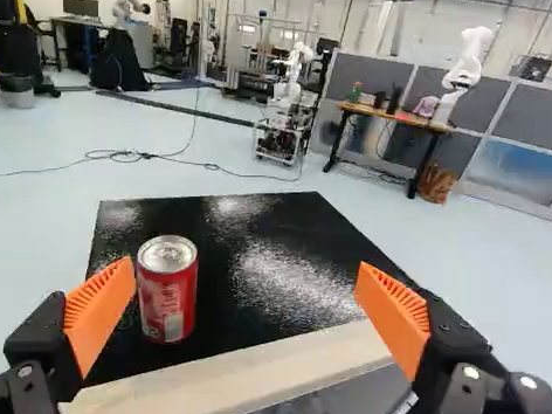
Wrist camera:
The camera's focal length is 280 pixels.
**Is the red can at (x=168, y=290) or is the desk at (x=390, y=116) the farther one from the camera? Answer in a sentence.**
Of the red can at (x=168, y=290) and the desk at (x=390, y=116), the one with the larger depth is the desk.

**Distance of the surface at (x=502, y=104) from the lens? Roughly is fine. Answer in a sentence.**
Looking through the camera, the surface at (x=502, y=104) is about 2930 millimeters away.

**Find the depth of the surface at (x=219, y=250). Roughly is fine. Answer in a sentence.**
The surface at (x=219, y=250) appears at a camera distance of 441 millimeters.

